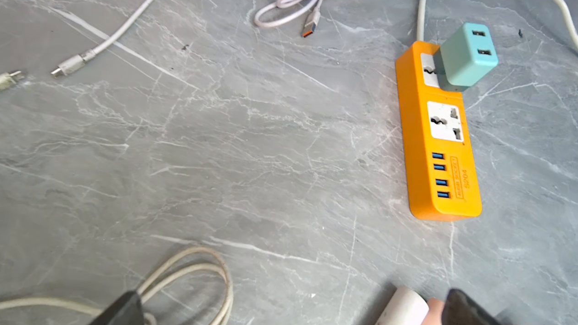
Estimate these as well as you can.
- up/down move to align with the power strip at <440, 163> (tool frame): 2.1in down
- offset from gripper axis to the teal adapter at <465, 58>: 5.6in right, then 0.9in up
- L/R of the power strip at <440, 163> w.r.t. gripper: Right
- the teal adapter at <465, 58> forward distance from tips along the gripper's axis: 7.7in
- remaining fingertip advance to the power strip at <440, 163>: 6.4in
